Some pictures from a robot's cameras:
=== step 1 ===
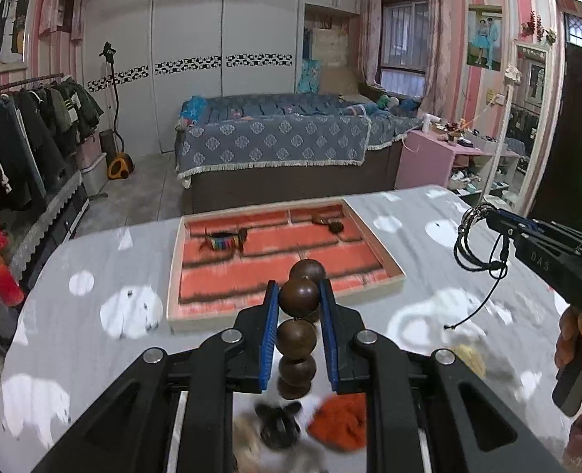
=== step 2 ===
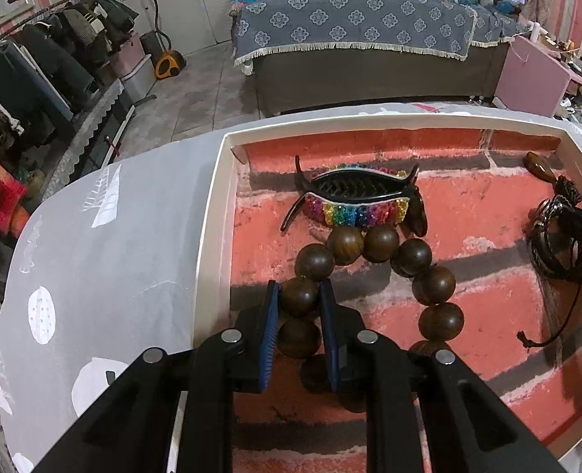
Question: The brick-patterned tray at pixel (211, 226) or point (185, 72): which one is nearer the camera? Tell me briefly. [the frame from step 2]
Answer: It's the brick-patterned tray at pixel (211, 226).

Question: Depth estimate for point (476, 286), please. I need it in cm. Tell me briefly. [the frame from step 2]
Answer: It's roughly 12cm from the lens.

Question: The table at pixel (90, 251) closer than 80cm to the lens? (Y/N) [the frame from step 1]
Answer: Y.

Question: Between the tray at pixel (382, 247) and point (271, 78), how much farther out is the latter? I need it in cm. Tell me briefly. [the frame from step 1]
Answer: Point (271, 78) is 263cm farther back.

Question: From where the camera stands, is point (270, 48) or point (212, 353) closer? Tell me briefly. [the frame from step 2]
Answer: Point (212, 353) is closer.

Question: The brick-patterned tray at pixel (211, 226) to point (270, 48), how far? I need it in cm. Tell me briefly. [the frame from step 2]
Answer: Looks like 119cm.

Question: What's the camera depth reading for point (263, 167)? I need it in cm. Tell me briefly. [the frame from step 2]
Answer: About 18cm.

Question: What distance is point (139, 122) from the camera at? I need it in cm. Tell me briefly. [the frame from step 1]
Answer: Maybe 274cm.

